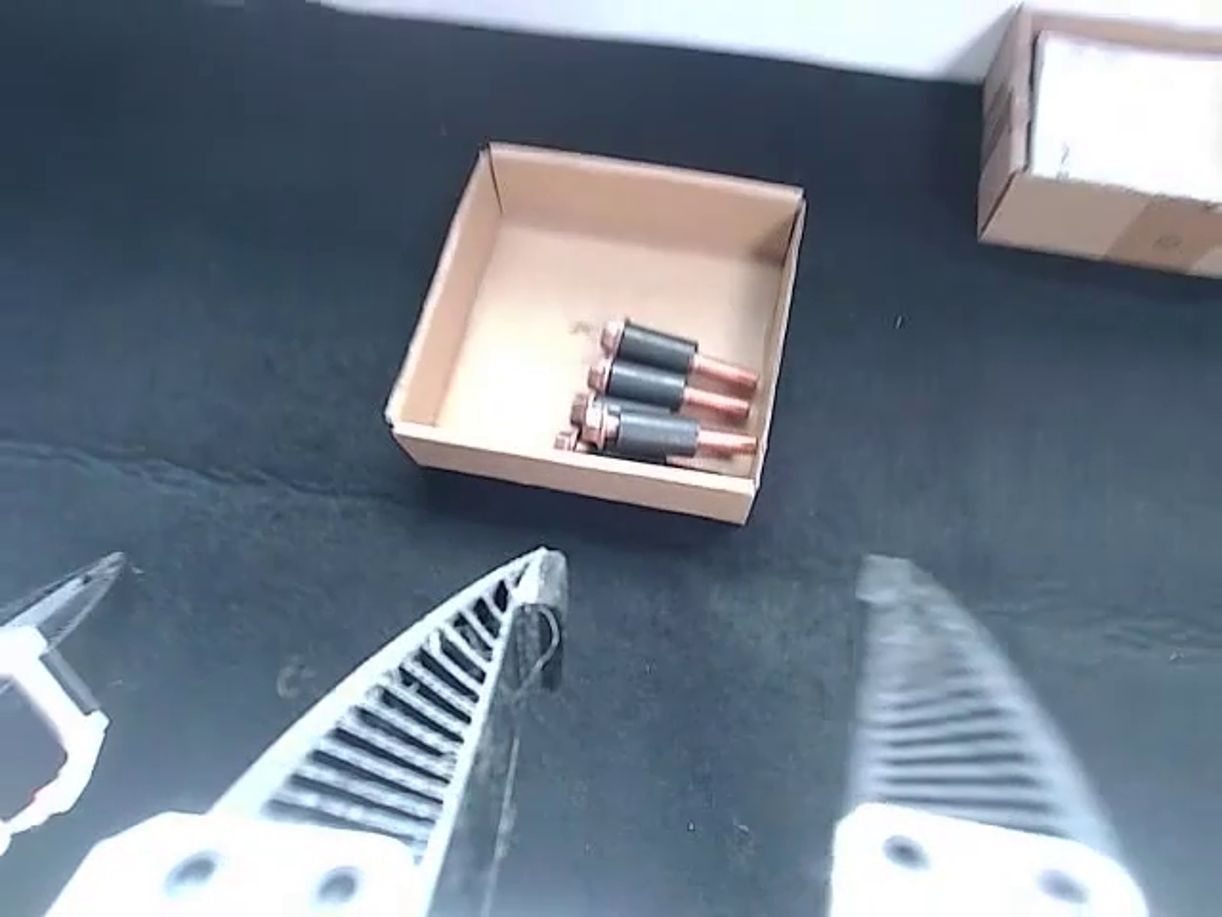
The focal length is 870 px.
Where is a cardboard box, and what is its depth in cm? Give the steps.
Pixel: (566, 243)
Endpoints: (565, 489), (624, 162)
Size in pixels = √((624 - 565)² + (489 - 162)²) = 332 px
Actual size ≈ 14.5 cm
Distance = focal length · actual size / size in pixels = 870 · 14.5 / 332 = 38.0 cm
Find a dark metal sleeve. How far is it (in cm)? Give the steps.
Pixel: (646, 434)
Endpoints: (619, 432), (698, 440)
Size in pixels = √((698 - 619)² + (440 - 432)²) = 79 px
Actual size ≈ 3.4 cm
Distance = focal length · actual size / size in pixels = 870 · 3.4 / 79 = 37.4 cm
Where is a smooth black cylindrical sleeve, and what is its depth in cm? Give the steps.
Pixel: (631, 381)
Endpoints: (608, 376), (682, 393)
Size in pixels = √((682 - 608)² + (393 - 376)²) = 76 px
Actual size ≈ 3.3 cm
Distance = focal length · actual size / size in pixels = 870 · 3.3 / 76 = 37.8 cm
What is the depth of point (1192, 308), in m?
0.394
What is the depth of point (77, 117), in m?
0.467
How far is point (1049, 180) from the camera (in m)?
0.368
